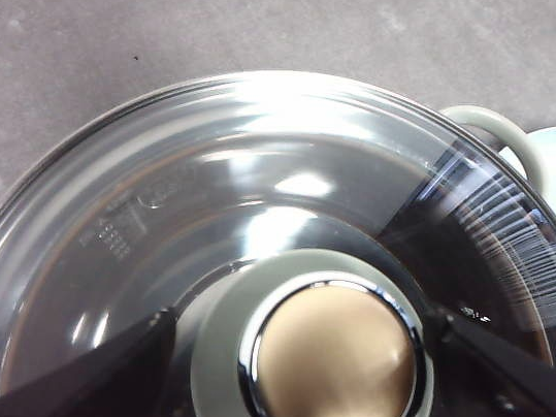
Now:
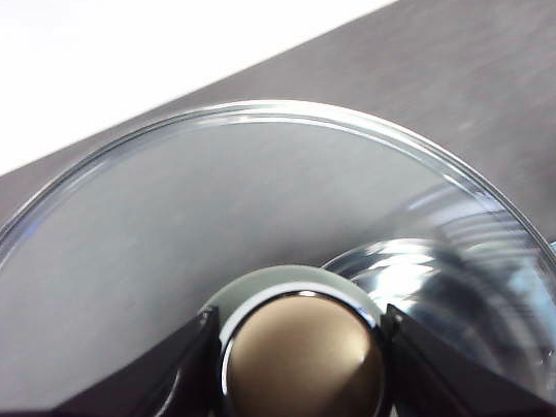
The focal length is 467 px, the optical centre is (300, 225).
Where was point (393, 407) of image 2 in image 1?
on the gripper
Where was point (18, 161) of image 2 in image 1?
out of view
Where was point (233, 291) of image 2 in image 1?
moved
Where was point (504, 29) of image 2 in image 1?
out of view
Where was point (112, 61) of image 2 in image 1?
out of view
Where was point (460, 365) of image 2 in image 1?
on the gripper
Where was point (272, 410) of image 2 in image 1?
moved
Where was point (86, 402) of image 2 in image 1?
on the gripper
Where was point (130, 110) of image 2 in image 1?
out of view
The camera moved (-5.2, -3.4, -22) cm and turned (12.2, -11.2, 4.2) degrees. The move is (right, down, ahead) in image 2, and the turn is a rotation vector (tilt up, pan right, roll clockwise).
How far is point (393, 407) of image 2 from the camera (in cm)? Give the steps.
Match in image 1: it moves with the camera, so can't triangulate
Estimated depth: about 11.1 cm
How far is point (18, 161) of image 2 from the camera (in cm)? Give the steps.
Match in image 1: out of view, so can't triangulate
Estimated depth: about 67.8 cm
